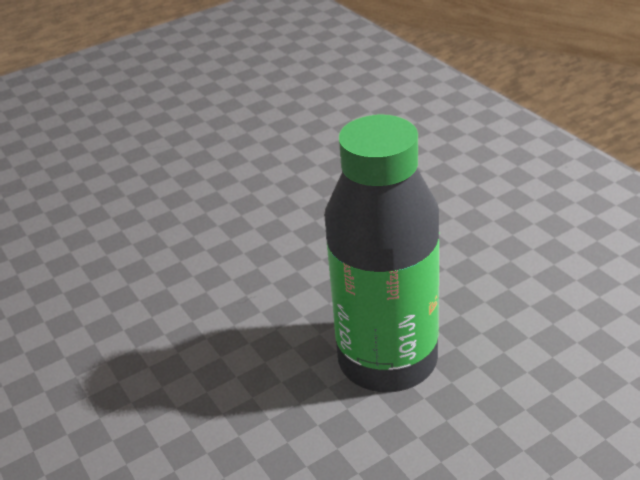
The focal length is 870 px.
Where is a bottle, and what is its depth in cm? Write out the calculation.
Position in the image: (383, 257)
Edges: (328, 253), (438, 253)
Apparent size = 438 - 328 = 110 px
Physical size ~ 4.5 cm
Depth = focal length * physical size / apparent size = 870 * 4.5 / 110 = 35.6 cm
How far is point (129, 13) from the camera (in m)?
3.002
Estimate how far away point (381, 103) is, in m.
0.584
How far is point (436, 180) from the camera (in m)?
0.510
